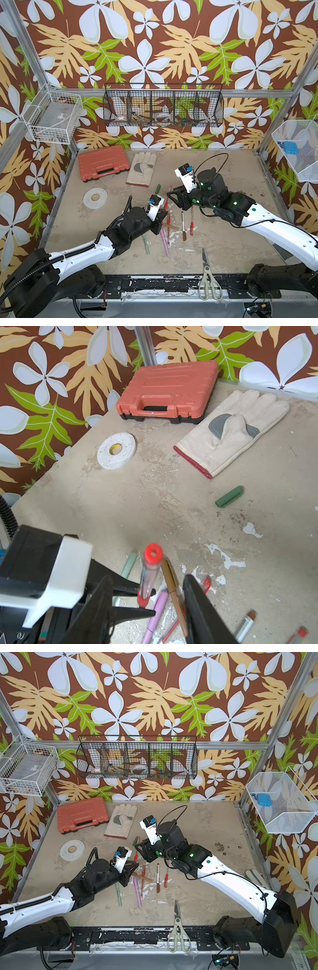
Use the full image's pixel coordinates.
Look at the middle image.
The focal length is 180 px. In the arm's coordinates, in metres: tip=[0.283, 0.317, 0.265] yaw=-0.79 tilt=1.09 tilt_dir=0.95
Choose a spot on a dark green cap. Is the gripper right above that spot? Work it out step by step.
Dark green cap: pixel (229, 496)
Going straight down, the gripper lands at: (193, 607)
Offset right in the picture ≈ 0.094 m
Offset up in the picture ≈ 0.169 m
Picture right, in the arm's axes = (cos(yaw), sin(yaw)) = (cos(-0.79), sin(-0.79)) = (0.704, -0.710)
Picture up, in the arm's axes = (-sin(yaw), cos(yaw)) = (0.710, 0.704)
Move = offset right * picture right + offset up * picture up = 0.094 * (0.704, -0.710) + 0.169 * (0.710, 0.704) = (0.186, 0.052) m
Target = tip + move = (0.283, 0.317) + (0.186, 0.052) = (0.469, 0.369) m
Length of the move = sqrt(0.186^2 + 0.052^2) = 0.193 m
Lined up (within 0.02 m)? 0.193 >= 0.02, so no
